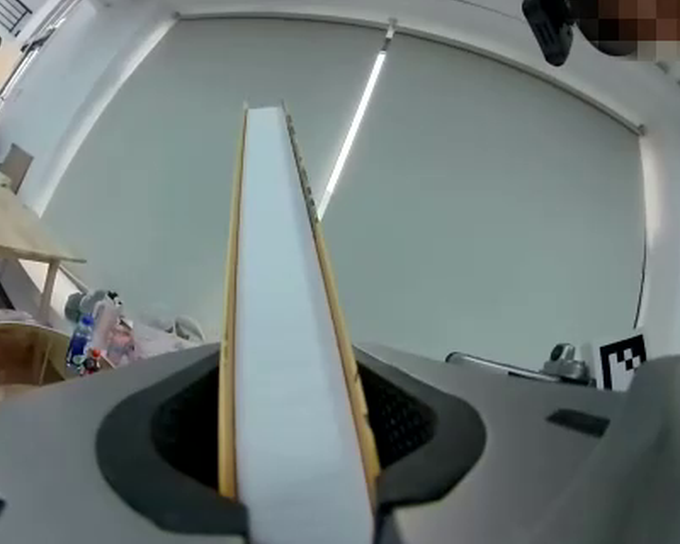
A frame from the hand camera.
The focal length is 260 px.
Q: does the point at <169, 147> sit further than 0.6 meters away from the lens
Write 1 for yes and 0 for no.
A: 1
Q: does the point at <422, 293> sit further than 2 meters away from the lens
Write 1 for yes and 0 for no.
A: 0
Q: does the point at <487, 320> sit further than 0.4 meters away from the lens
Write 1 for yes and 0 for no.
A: 1
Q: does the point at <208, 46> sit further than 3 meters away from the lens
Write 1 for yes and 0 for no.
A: 0
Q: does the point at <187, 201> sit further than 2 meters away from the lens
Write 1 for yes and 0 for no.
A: 0
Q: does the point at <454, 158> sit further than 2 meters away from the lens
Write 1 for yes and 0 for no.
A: 0
